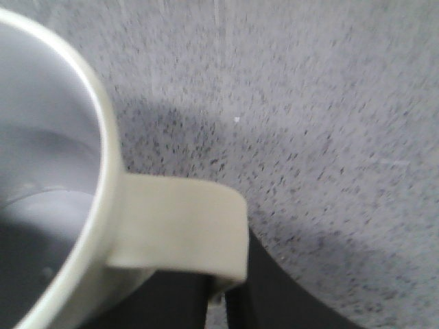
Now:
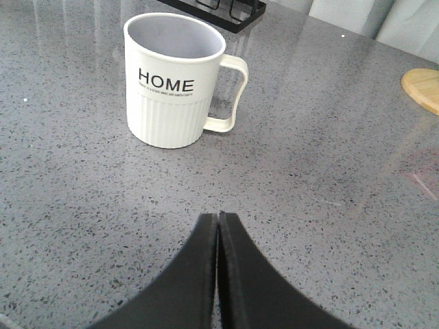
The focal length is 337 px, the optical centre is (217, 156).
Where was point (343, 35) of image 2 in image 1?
out of view
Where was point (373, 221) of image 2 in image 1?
out of view
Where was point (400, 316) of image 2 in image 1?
out of view
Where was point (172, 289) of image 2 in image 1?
on the gripper
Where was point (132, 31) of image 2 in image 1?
out of view
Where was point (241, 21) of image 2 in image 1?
out of view
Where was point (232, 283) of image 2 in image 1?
on the gripper
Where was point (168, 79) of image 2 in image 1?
out of view
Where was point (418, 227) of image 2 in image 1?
out of view
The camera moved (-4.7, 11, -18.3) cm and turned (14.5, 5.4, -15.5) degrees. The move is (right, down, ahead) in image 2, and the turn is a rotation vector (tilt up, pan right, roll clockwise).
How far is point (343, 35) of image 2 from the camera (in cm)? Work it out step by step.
In image 1: out of view, so can't triangulate
Depth ≈ 60.5 cm
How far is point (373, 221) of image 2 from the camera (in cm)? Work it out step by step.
In image 1: out of view, so can't triangulate
Depth ≈ 30.5 cm
